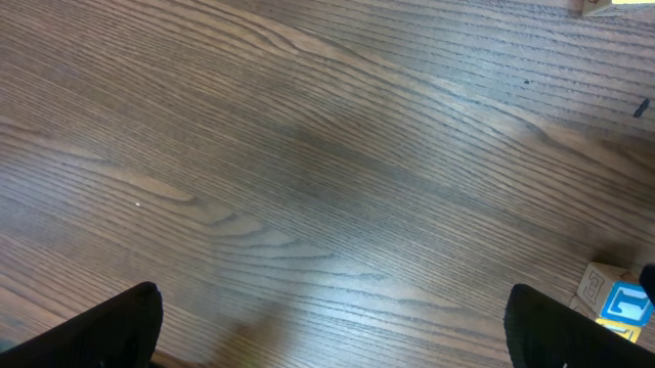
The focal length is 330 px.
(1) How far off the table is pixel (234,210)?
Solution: 0 cm
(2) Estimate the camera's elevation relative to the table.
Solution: 27 cm
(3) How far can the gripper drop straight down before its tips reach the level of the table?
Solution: 18 cm
